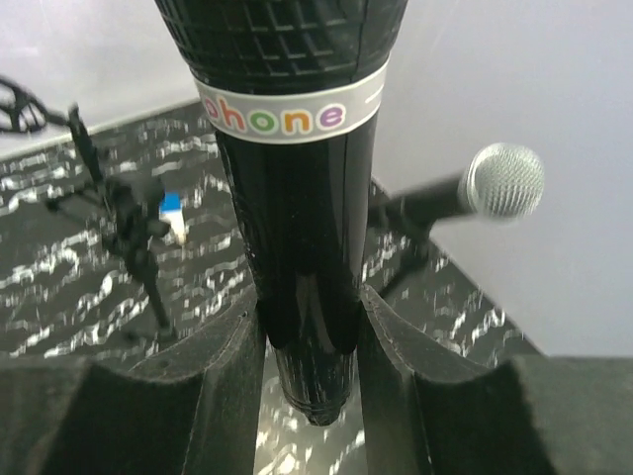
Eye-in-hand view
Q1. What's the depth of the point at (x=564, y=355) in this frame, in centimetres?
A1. Close to 64cm.

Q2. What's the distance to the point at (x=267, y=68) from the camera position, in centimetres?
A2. 6cm from the camera.

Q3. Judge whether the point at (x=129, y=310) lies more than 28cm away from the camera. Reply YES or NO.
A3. YES.

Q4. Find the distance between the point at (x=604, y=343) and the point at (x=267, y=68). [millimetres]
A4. About 705mm apart.

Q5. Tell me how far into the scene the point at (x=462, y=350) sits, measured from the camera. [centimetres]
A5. 64cm, roughly.

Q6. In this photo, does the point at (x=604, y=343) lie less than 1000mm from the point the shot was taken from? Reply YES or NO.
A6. YES.

